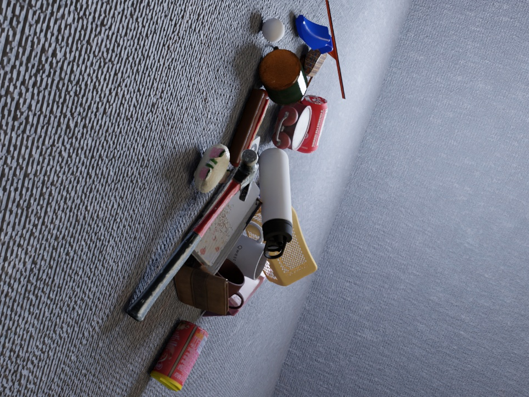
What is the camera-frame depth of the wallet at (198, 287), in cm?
94.0
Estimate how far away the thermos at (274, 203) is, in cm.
110.2
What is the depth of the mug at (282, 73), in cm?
96.6
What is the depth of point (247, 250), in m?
1.075
